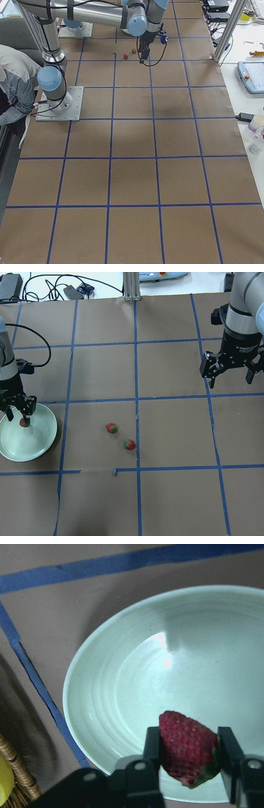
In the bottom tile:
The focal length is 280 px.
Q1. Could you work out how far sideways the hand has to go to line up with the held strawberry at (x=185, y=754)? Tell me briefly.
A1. Best guess: 4 millimetres to the left.

